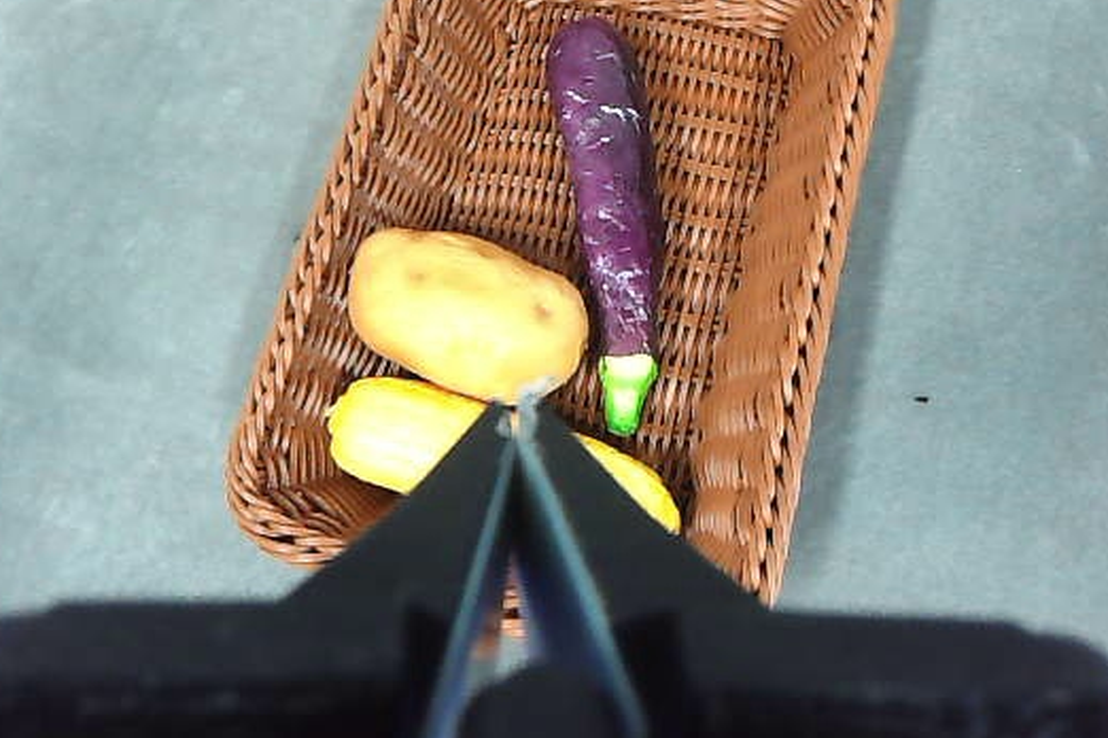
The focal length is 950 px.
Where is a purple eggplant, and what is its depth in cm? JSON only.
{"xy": [608, 187], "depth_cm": 37.1}
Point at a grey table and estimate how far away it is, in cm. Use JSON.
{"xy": [66, 115], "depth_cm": 47.7}
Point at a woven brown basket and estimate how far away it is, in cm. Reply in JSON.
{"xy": [809, 217], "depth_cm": 34.7}
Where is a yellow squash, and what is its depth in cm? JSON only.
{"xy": [389, 433], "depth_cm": 34.8}
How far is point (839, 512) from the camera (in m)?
0.37
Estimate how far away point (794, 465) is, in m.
0.31
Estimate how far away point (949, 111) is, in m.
0.41
